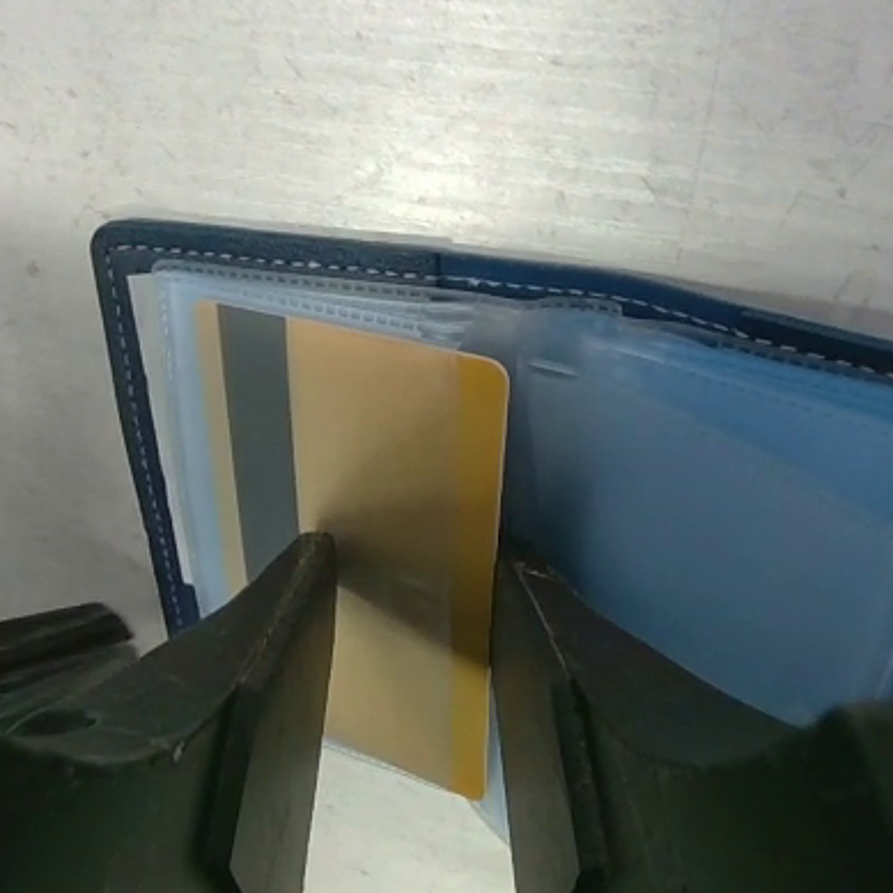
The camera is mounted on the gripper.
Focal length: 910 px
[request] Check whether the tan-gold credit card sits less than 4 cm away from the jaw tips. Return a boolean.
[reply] True
